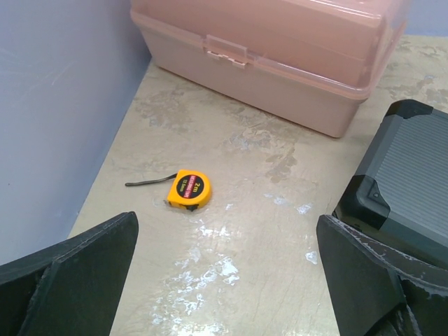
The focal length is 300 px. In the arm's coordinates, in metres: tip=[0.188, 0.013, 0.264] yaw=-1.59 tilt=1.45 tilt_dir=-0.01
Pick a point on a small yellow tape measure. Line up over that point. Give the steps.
Small yellow tape measure: at (189, 195)
Spot straight below the gripper: (245, 313)
Offset right in the picture ≈ -0.077 m
Offset up in the picture ≈ 0.150 m
Picture right, in the arm's axes = (cos(yaw), sin(yaw)) = (cos(-1.59), sin(-1.59)) = (-0.019, -1.000)
Picture up, in the arm's axes = (-sin(yaw), cos(yaw)) = (1.000, -0.019)
Move = offset right × picture right + offset up × picture up = -0.077 × (-0.019, -1.000) + 0.150 × (1.000, -0.019) = (0.151, 0.074) m
New position = tip + move = (0.188, 0.013) + (0.151, 0.074) = (0.339, 0.087) m
Length of the move = √(0.151² + 0.074²) = 0.168 m
Lined up before the move (within 0.02 m)? 0.168 ≥ 0.02, so no
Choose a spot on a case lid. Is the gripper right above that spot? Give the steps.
Case lid: at (321, 41)
Spot straight below the gripper: (245, 313)
Offset right in the picture ≈ 0.104 m
Offset up in the picture ≈ 0.278 m
Picture right, in the arm's axes = (cos(yaw), sin(yaw)) = (cos(-1.59), sin(-1.59)) = (-0.019, -1.000)
Picture up, in the arm's axes = (-sin(yaw), cos(yaw)) = (1.000, -0.019)
Move = offset right × picture right + offset up × picture up = 0.104 × (-0.019, -1.000) + 0.278 × (1.000, -0.019) = (0.276, -0.109) m
New position = tip + move = (0.188, 0.013) + (0.276, -0.109) = (0.464, -0.096) m
Length of the move = √(0.276² + (-0.109)²) = 0.297 m
Lined up (within 0.02 m)? 0.297 ≥ 0.02, so no
